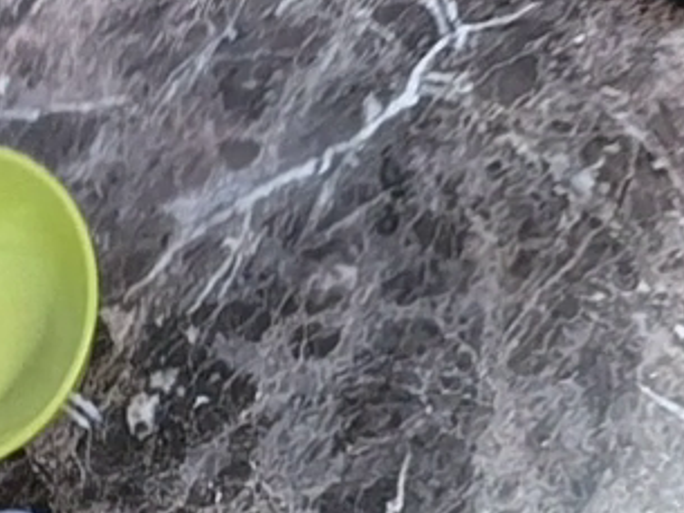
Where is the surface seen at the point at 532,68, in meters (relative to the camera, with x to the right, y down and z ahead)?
(0.086, -0.086, 0.336)

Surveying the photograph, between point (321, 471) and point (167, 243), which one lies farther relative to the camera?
point (167, 243)

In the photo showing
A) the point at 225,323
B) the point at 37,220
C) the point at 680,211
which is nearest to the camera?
the point at 37,220

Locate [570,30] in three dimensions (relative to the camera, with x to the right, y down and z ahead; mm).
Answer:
(108, -108, 345)

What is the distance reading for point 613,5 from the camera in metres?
0.353

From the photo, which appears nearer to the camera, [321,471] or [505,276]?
[321,471]

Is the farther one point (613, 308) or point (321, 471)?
point (613, 308)

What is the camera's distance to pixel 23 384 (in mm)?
262

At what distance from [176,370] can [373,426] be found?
76 mm

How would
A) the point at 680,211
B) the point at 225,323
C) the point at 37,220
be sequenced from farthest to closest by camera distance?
1. the point at 680,211
2. the point at 225,323
3. the point at 37,220

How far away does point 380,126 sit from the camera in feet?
1.054

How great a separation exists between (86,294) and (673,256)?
0.233 metres

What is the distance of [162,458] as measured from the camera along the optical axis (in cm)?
27.0

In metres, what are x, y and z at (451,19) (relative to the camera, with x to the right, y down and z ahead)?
(0.050, -0.110, 0.344)

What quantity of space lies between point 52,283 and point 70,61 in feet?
0.363

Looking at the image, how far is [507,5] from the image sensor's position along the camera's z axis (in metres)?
0.348

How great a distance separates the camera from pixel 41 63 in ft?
1.063

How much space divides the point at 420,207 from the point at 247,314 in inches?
3.21

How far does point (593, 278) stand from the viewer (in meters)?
0.302

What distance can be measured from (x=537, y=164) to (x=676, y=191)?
0.066m

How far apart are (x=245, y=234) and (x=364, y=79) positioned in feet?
0.285

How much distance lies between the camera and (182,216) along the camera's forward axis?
0.993 ft

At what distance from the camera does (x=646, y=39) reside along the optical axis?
0.347 meters
